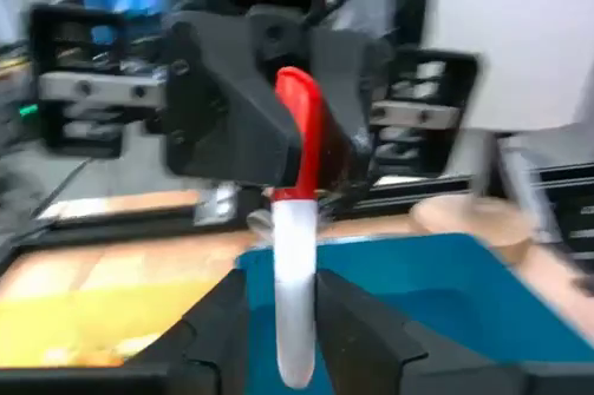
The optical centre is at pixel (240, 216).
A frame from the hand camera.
Input: Position of the white barrel w.r.t. the fingertips, camera axes x right, y down, z forward, in mm.
Output: 5, -1, -8
